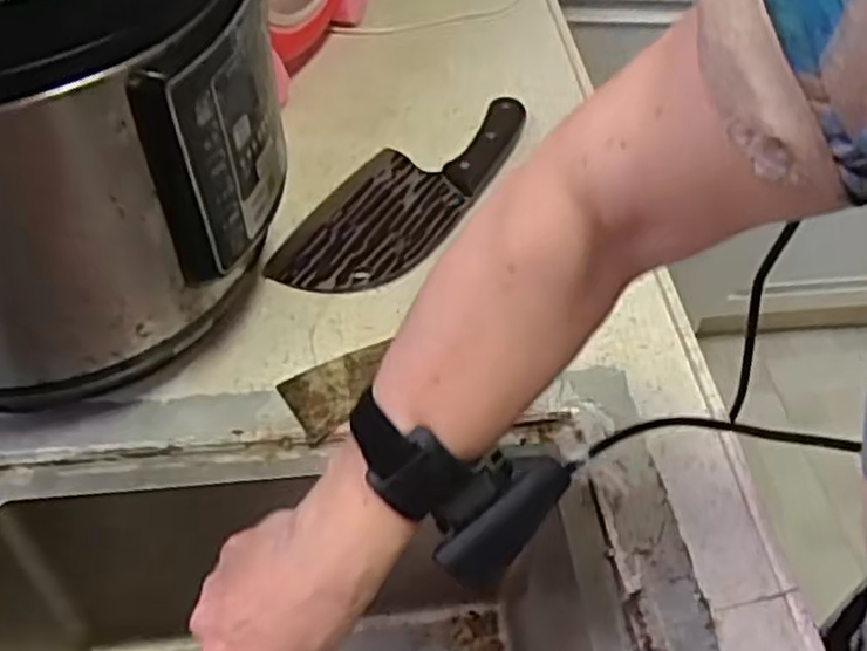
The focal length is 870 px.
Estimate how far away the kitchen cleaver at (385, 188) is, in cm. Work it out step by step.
Edge pixels: (300, 290), (511, 97)
Physical span ≈ 21.1 cm
Apparent span = √((511 - 300)² + (290 - 97)²) = 286 px
Depth = focal length × physical span / apparent span = 870 × 21.1 / 286 = 64.2 cm
